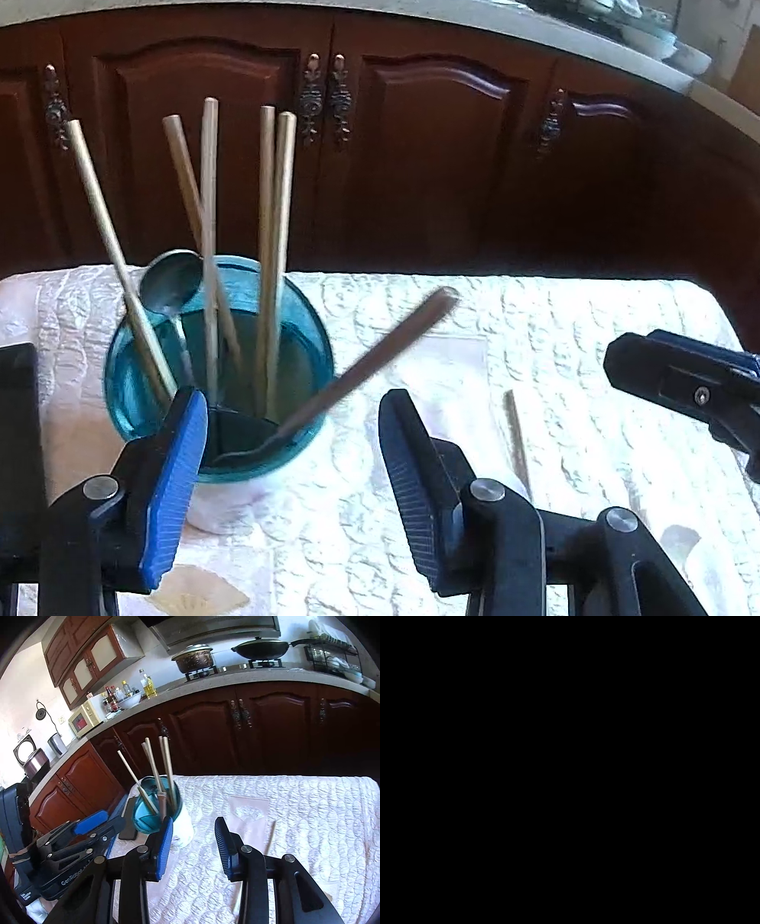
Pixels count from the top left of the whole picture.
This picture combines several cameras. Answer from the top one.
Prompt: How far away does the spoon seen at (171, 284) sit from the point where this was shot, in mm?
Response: 237 mm

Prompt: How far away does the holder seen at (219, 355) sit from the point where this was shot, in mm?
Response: 265 mm

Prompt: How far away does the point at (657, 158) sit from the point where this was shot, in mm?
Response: 923 mm

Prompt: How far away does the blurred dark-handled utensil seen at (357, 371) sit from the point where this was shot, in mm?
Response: 192 mm

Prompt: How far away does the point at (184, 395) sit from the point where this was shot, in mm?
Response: 109 mm

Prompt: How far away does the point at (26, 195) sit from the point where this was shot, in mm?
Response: 613 mm

